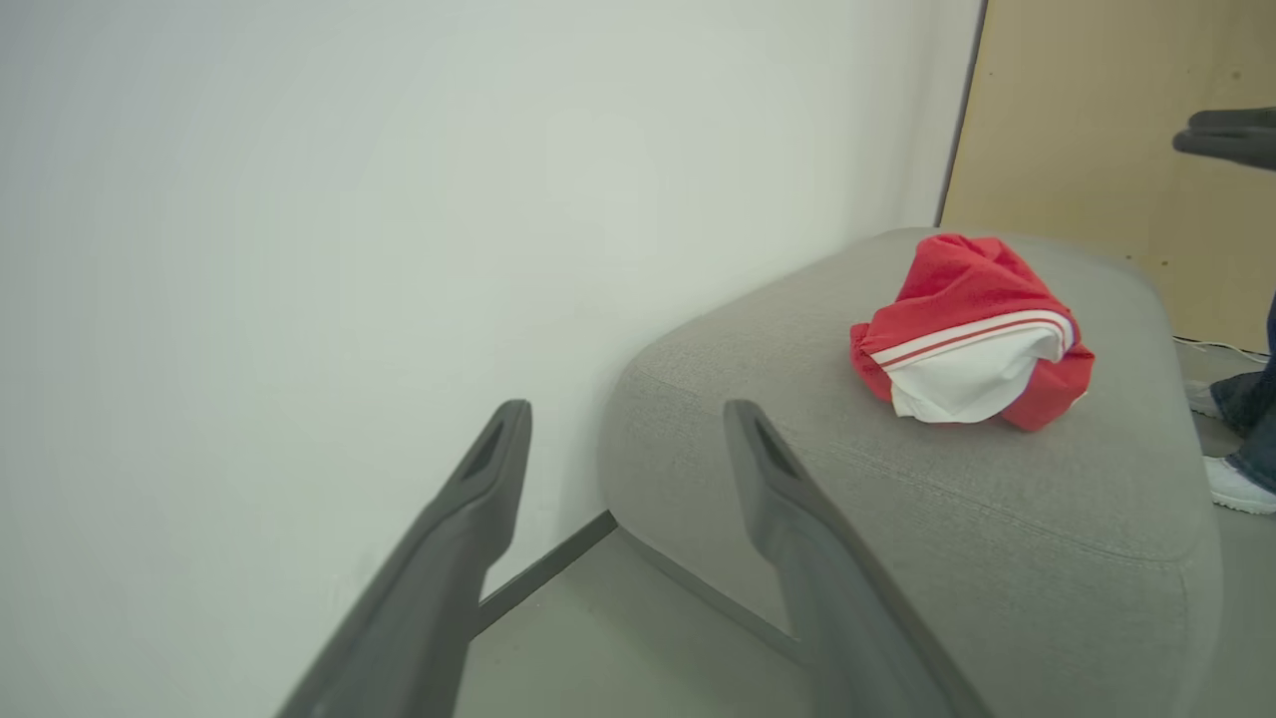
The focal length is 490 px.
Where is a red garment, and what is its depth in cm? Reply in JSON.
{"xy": [977, 317], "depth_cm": 35.3}
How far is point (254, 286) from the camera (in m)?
0.332
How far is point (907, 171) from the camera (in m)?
1.268
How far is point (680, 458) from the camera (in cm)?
52.6
